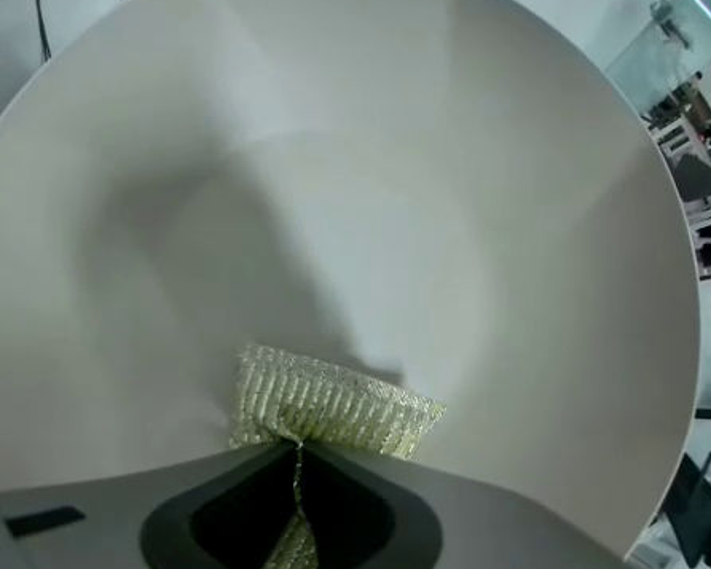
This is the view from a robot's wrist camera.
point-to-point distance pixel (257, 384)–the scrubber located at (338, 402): 41 mm
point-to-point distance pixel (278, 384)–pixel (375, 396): 48 mm
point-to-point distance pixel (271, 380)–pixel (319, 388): 24 mm
